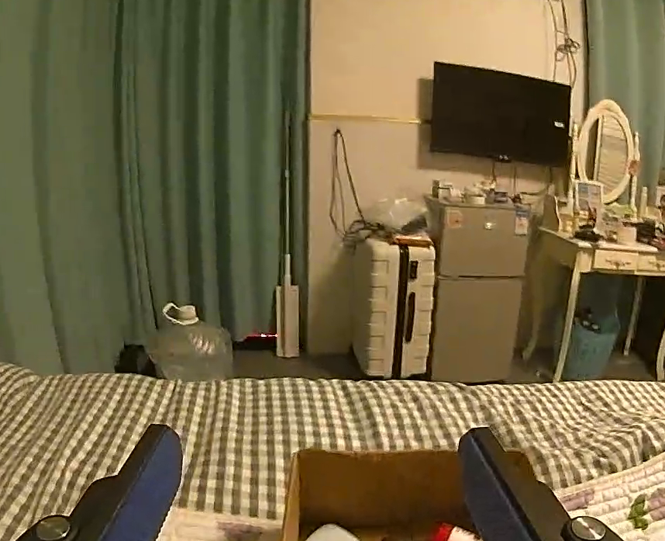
<question>Is the spot at pixel 662,407 or is the spot at pixel 111,539 the farther one from the camera?</question>
<answer>The spot at pixel 662,407.</answer>
<question>Check which of the spot at pixel 374,119 and the spot at pixel 68,511 is farther from the camera.</question>
<answer>The spot at pixel 374,119.</answer>
<question>Need depth of the teal curtains at 63,128 from the camera.</question>
<answer>1530 mm.</answer>
